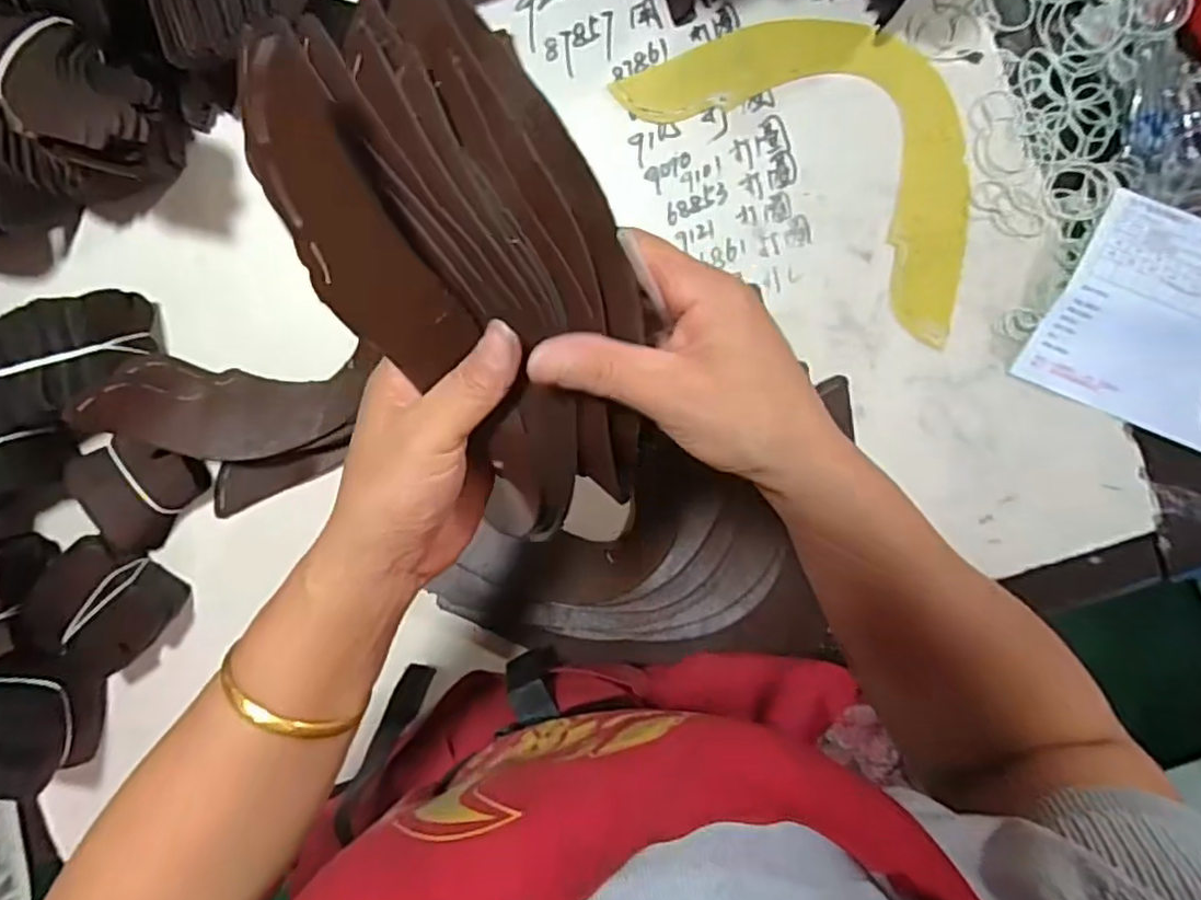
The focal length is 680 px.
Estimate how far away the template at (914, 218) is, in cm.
52.5
